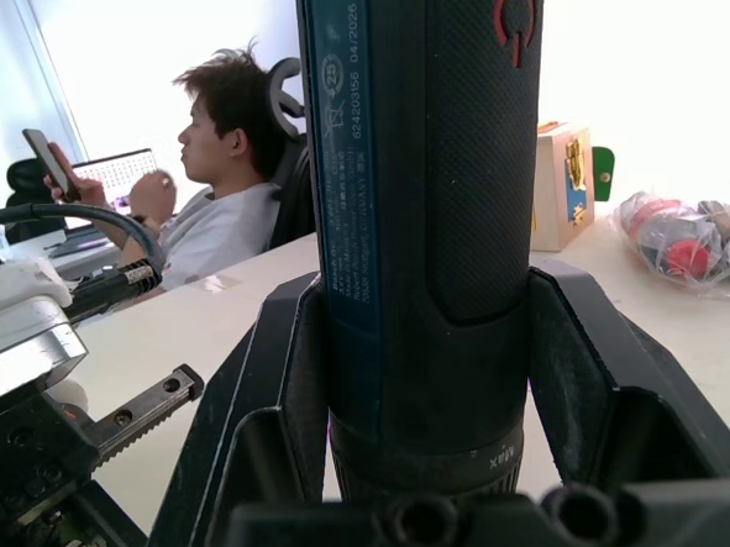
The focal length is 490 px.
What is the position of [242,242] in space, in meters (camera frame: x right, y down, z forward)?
(-0.237, -0.060, 0.941)

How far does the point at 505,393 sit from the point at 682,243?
422mm

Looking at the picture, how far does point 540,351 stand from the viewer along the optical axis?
0.266 feet

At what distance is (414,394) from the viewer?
0.079 m

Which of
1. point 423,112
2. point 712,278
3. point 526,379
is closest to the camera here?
point 423,112

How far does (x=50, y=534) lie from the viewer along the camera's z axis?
0.135m

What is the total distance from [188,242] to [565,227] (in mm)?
678

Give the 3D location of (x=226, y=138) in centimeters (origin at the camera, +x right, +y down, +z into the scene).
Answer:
(-27.2, -26.5, 95.0)

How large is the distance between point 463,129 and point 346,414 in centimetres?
5.3

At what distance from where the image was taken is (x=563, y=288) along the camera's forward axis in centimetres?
7.6

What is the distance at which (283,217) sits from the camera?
96.2 cm

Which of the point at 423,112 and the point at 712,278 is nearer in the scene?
the point at 423,112

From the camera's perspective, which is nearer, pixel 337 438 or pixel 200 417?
pixel 200 417

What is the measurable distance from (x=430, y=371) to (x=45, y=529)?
0.127 metres

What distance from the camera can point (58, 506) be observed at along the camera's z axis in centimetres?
13.7

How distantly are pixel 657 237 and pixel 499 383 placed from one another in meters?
0.440

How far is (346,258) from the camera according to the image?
7.5 cm

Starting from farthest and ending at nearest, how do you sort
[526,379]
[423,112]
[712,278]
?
[712,278], [526,379], [423,112]

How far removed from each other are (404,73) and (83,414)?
0.158 meters

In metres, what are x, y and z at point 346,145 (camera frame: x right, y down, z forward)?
(-0.003, -0.018, 0.069)

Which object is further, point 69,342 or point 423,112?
point 69,342

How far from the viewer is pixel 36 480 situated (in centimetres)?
13.2

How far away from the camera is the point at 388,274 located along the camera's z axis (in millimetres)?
72
